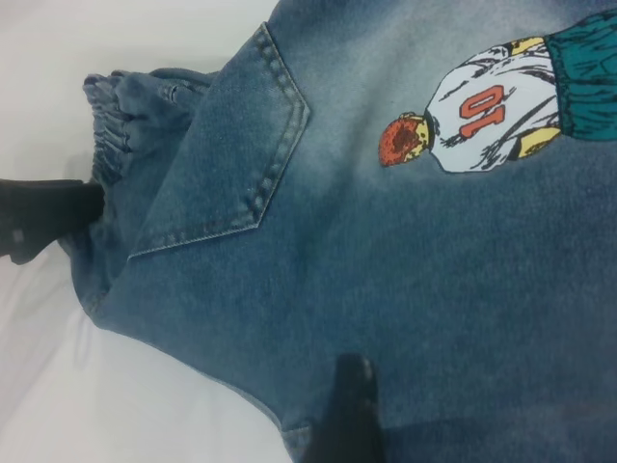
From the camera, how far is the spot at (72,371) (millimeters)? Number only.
440
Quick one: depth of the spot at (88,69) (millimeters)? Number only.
553
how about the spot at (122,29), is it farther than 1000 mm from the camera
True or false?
False
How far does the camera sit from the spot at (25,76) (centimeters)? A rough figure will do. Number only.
60
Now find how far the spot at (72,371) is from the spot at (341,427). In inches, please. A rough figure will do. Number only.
16
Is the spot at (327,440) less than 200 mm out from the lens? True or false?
True
